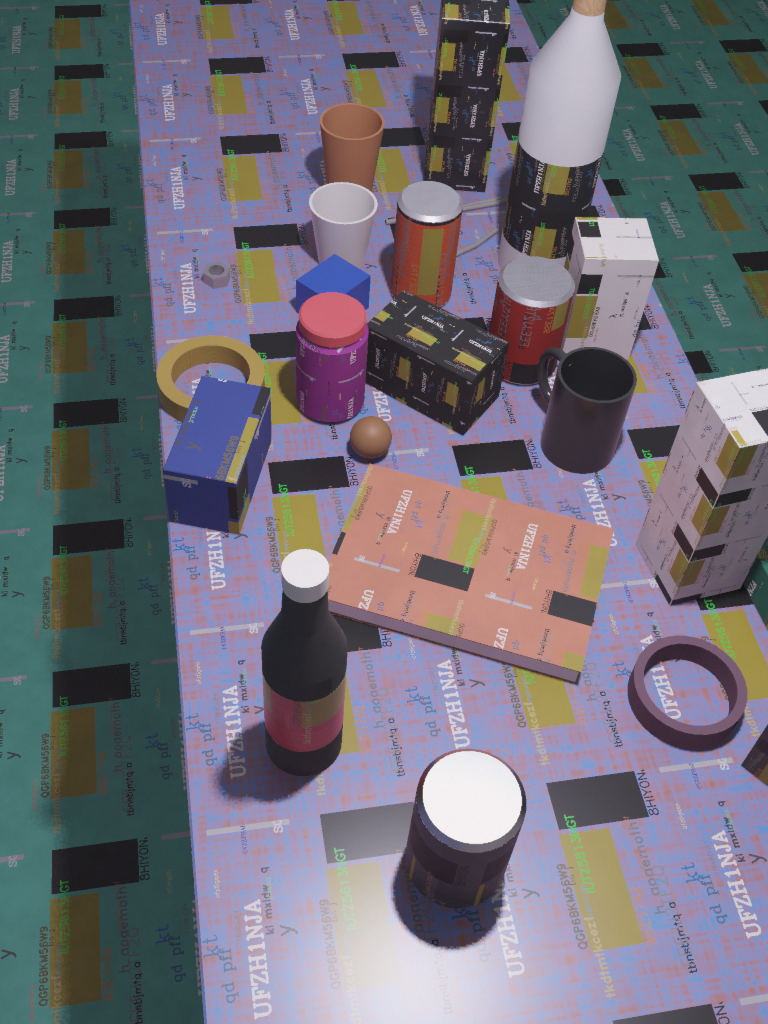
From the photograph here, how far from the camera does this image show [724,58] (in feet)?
10.680

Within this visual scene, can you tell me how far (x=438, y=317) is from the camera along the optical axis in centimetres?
111.7

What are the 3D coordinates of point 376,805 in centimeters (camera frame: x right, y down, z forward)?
(-0.6, 22.3, 88.0)

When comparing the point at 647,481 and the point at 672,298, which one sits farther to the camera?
the point at 672,298

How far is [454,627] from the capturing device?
0.961 metres

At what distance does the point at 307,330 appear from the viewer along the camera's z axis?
41.01 inches

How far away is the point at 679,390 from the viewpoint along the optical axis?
3.877ft

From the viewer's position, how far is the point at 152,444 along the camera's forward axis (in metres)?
2.231

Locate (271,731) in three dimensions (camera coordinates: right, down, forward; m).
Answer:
(-0.083, 0.163, 0.858)

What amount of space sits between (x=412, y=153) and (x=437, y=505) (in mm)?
570

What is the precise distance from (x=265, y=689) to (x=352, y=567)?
0.197 m

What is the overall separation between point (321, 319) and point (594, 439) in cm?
27.3

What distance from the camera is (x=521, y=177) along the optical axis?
3.885ft

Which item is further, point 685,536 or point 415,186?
point 415,186

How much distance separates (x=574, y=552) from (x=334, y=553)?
0.691ft

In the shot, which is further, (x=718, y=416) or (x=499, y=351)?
(x=499, y=351)

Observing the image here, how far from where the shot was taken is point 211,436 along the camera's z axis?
1.008 meters
